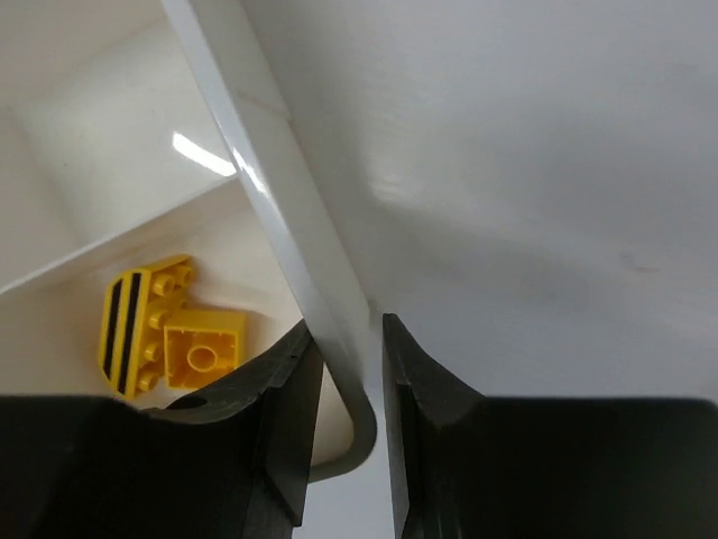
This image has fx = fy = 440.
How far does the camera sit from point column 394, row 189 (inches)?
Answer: Point column 394, row 189 lies at roughly 7.7 inches from the camera.
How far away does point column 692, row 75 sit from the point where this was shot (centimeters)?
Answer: The camera is separated from point column 692, row 75 by 17.2 centimeters.
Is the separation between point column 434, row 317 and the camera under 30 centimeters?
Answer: Yes.
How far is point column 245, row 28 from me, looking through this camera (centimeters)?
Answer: Point column 245, row 28 is at a depth of 17.6 centimeters.
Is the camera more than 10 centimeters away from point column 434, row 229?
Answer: Yes.
